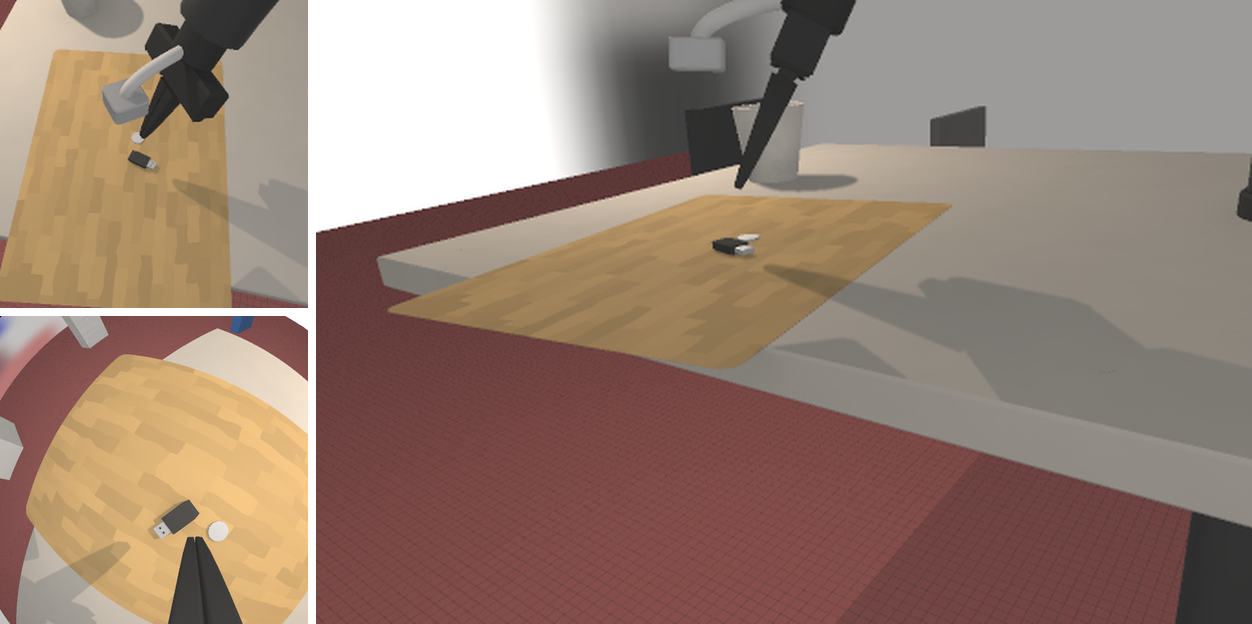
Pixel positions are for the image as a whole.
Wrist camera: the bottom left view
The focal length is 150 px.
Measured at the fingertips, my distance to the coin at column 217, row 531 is 2 in.
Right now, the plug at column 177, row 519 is 2 in from the gripper tips.
